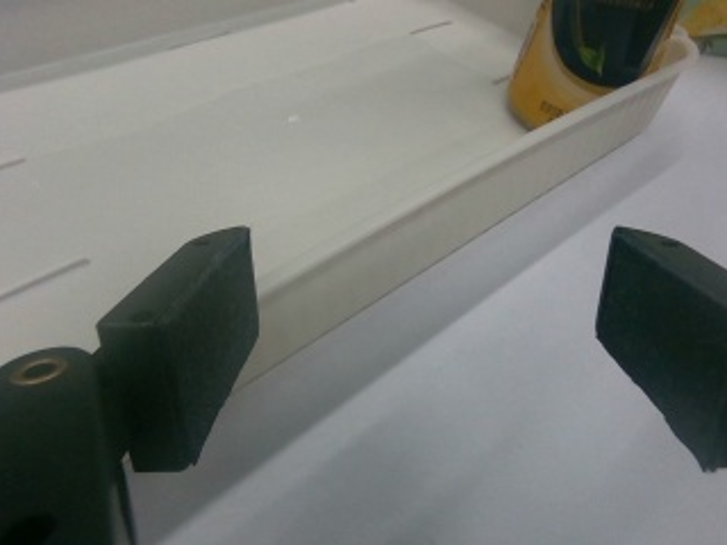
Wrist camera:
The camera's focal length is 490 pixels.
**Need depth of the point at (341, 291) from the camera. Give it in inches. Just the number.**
5.4

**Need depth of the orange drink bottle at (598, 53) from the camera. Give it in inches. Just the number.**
7.2

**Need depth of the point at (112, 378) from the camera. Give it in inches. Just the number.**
2.9

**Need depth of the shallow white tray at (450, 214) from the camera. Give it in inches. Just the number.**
6.0

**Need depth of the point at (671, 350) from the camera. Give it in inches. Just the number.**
3.2

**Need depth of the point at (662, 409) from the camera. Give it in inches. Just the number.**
3.3

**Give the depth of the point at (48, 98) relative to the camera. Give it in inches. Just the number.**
8.6

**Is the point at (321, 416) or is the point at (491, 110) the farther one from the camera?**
point at (491, 110)

